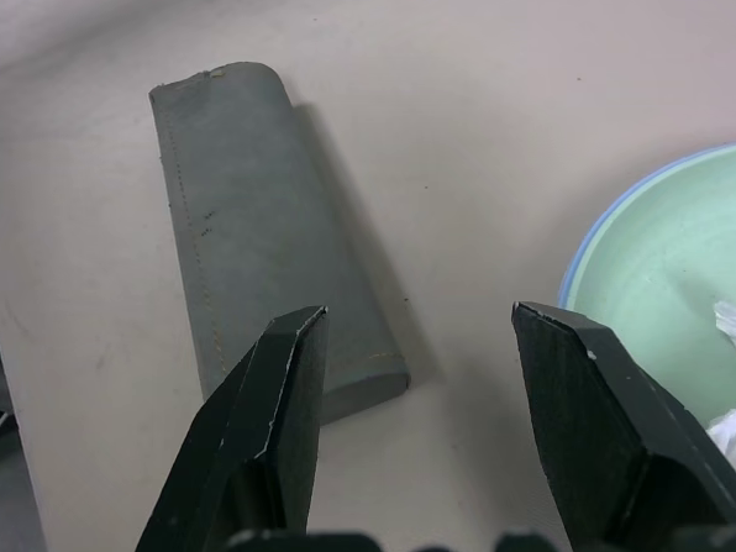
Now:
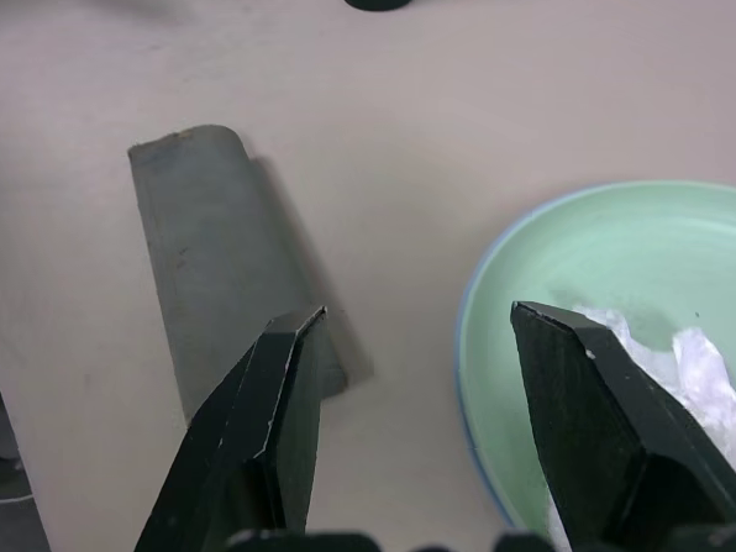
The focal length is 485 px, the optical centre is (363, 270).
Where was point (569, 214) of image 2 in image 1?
[699, 178]
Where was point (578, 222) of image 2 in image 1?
[709, 189]
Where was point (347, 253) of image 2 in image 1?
[408, 221]
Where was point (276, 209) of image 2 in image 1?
[321, 165]
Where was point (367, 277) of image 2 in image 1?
[432, 251]
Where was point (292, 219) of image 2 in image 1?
[340, 177]
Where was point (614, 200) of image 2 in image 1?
out of view
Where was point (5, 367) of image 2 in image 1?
[8, 344]
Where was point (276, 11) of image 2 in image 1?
out of view
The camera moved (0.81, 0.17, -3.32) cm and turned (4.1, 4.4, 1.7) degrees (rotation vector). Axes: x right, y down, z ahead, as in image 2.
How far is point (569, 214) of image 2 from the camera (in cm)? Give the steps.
Match in image 1: (699, 178)
Lens distortion: small
Without the rotation = (699, 178) rotated by (-4.1, -4.4, -1.7) degrees = (641, 208)
Disparity in x = 641 − 569 = 72 px
Pixels from centre = 641 − 363 = 278 px
Depth = (focal length × move right − pixels from centre × move ahead) / disparity = (485 × 0.81 − 278 × (-3.32)) / 72 = (392.85 − (-922.96)) / 72 = 1315.81 / 72 = 18.3 cm
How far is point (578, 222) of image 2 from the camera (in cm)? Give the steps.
Match in image 1: (709, 189)
Lens distortion: small
Without the rotation = (709, 189) rotated by (-4.1, -4.4, -1.7) degrees = (651, 218)
Disparity in x = 651 − 578 = 73 px
Pixels from centre = 651 − 363 = 288 px
Depth = (focal length × move right − pixels from centre × move ahead) / disparity = (485 × 0.81 − 288 × (-3.32)) / 73 = (392.85 − (-956.16)) / 73 = 1349.01 / 73 = 18.5 cm
